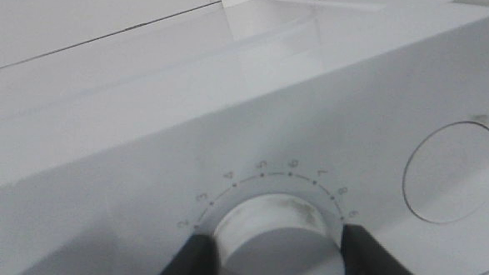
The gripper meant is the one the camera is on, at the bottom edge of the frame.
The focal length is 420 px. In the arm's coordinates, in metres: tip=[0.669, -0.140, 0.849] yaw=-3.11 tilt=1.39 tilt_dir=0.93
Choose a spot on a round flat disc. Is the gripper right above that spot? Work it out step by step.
Round flat disc: at (454, 172)
Where the gripper would land: (267, 261)
Error right in the picture ≈ -0.009 m (measured parallel to the ground, though from here the point appears right of the landing spot)
Error up in the picture ≈ -0.002 m
Picture right, in the arm's axes = (cos(yaw), sin(yaw)) = (cos(-3.11), sin(-3.11)) = (-1.000, -0.032)
Picture up, in the arm's axes = (-sin(yaw), cos(yaw)) = (0.032, -1.000)
Move = error right × picture right + error up × picture up = -0.009 × (-1.000, -0.032) + (-0.002) × (0.032, -1.000) = (0.009, 0.002) m
New position = tip + move = (0.669, -0.140) + (0.009, 0.002) = (0.678, -0.138) m
Length of the move = √(0.009² + 0.002²) = 0.009 m
Lined up (within 0.02 m)? 0.009 < 0.02, so yes
